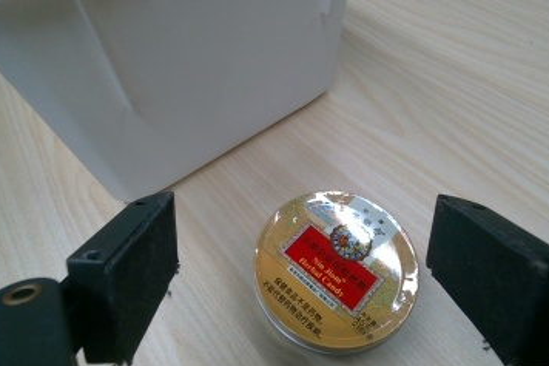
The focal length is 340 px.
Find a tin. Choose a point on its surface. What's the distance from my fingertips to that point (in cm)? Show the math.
Where the fingertips would meet: pixel (295, 211), depth ≈ 11.2 cm
Tin: pixel (336, 260), depth ≈ 14.1 cm
Ahead = object depth - fingertip depth = 14.1 - 11.2 = 2.9 cm
Right of the fingertips ≈ 2.0 cm
Down from the fingertips ≈ 2.3 cm
Straight-line distance = √(ahead² + right² + down²) = √(2.9² + 2.0² + 2.3²) = 4.2 cm
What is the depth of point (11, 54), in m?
0.10
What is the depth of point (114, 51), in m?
0.12
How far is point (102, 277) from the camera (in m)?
0.06
